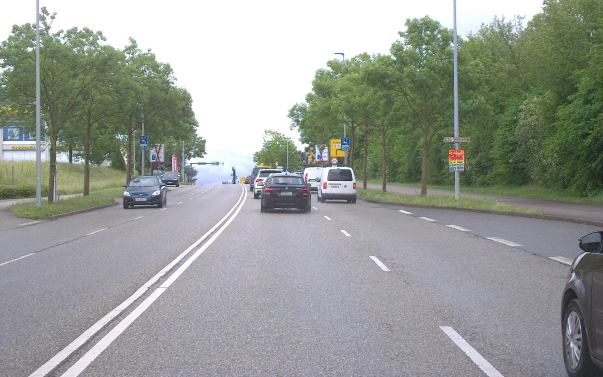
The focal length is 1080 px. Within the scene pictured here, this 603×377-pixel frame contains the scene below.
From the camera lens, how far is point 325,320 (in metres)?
10.9

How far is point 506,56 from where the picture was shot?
5616cm

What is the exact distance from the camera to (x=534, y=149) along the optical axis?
54.7 metres

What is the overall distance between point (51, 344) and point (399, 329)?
3.27 metres

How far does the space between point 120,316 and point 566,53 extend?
37113mm

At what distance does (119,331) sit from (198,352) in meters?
1.36

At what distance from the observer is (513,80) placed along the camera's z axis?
194 feet

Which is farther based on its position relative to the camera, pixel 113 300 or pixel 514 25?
pixel 514 25

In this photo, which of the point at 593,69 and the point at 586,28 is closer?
the point at 593,69

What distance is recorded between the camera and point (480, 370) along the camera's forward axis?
820cm

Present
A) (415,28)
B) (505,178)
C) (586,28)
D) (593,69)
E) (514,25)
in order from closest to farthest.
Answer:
(593,69) → (586,28) → (415,28) → (514,25) → (505,178)

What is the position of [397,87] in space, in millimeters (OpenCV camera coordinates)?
(4249, -4190, 46592)

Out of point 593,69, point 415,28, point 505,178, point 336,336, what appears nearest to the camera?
point 336,336

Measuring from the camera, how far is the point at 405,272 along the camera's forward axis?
1619cm

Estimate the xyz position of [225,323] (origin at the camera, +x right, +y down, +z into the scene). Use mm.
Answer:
(-734, 1376, 10726)

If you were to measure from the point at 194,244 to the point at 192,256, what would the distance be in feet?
9.22

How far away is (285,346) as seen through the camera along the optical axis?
924 cm

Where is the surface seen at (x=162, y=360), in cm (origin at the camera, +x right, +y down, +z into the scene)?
(-110, 139, 859)

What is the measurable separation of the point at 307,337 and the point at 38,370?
8.42 feet

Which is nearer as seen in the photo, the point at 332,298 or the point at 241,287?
the point at 332,298

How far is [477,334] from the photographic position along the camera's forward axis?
10.1 metres

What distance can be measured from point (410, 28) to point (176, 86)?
30.4 m

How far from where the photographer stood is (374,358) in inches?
342
